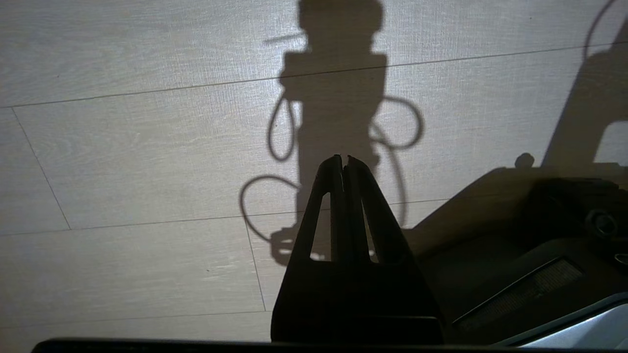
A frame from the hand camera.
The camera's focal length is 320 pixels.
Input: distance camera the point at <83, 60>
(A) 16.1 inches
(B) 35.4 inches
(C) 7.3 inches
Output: A
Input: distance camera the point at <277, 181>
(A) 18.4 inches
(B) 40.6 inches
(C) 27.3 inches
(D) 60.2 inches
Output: A
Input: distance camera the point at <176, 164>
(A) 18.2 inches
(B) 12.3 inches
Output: A
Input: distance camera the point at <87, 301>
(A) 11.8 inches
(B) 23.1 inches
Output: B
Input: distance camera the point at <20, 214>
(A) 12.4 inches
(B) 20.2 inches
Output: B
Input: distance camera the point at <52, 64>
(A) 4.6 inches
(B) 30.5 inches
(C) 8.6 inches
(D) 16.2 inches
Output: D
